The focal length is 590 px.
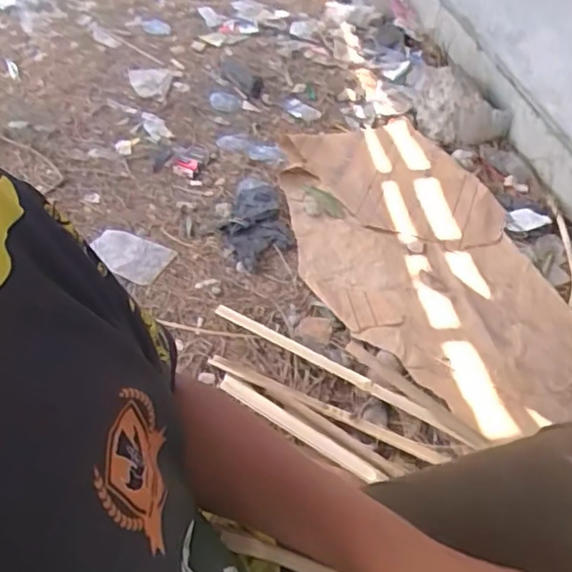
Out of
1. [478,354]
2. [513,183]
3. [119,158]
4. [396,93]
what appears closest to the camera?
[478,354]

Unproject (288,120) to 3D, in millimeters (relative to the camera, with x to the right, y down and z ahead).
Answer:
(6, -462, 1663)

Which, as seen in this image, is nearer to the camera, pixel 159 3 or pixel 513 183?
pixel 513 183

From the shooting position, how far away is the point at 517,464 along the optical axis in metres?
0.450

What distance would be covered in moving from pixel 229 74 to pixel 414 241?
0.784 metres

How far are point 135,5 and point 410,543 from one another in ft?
6.725

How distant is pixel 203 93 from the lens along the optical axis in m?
1.696

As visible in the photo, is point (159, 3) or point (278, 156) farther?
point (159, 3)

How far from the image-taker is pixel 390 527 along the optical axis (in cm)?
37.6

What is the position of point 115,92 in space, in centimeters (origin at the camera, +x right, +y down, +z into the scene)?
(-47.3, -53.7, 164.9)

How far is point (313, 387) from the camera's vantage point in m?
1.051

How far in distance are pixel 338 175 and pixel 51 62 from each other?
905 millimetres

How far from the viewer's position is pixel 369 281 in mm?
1279

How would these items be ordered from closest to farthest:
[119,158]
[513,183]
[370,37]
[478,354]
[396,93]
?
[478,354] → [119,158] → [513,183] → [396,93] → [370,37]

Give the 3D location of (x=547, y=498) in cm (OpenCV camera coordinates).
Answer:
(18.8, 15.3, 42.7)

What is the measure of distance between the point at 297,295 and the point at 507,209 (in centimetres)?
61.7

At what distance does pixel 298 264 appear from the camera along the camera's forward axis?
1284mm

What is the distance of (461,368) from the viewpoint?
1099 mm

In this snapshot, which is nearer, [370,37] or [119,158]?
[119,158]

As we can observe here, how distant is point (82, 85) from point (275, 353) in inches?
40.29

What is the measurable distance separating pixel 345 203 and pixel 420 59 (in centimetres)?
92.9

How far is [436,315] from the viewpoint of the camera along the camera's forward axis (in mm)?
1205

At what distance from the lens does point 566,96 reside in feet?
4.696
